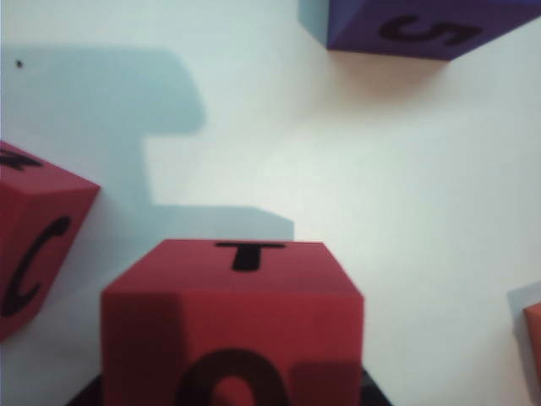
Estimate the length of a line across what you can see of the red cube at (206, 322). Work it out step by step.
Actual span ≈ 5.0 cm
Edge pixels: (101, 322), (362, 322)
Span in pixels = 362 − 101 = 261 px
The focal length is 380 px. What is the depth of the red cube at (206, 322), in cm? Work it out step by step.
Distance from the camera = focal length × actual span / span in pixels = 380 × 5.0 / 261 = 7.3 cm
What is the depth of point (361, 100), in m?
0.146
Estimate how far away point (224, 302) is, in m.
0.074
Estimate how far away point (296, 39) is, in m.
0.141
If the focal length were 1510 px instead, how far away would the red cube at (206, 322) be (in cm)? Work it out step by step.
Distance from the camera = focal length × actual span / span in pixels = 1510 × 5.0 / 261 = 28.9 cm
